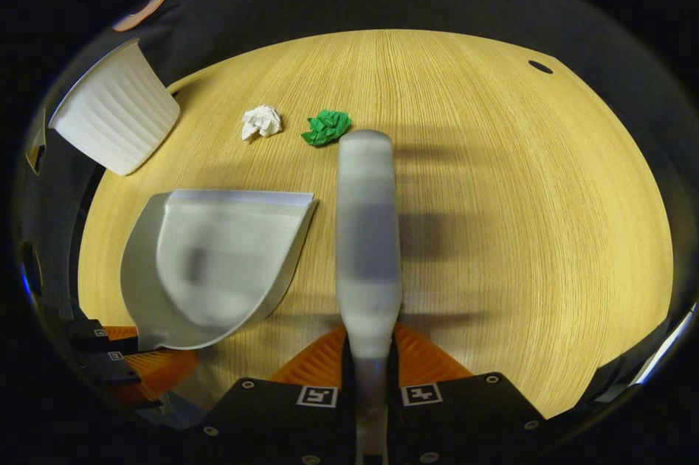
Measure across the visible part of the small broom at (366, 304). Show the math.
Actual size ≈ 3.1 cm
Endpoints: (337, 304), (401, 304)
Size in pixels = 401 − 337 = 64 px
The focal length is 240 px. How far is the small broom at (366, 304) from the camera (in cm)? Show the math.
Distance from the camera = focal length × actual size ÷ size in pixels = 240 × 3.1 ÷ 64 = 11.6 cm
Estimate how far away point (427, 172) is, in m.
0.19
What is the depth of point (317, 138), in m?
0.20
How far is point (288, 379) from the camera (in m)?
0.08
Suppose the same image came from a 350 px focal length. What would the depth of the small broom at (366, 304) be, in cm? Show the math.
Distance from the camera = focal length × actual size ÷ size in pixels = 350 × 3.1 ÷ 64 = 17.0 cm
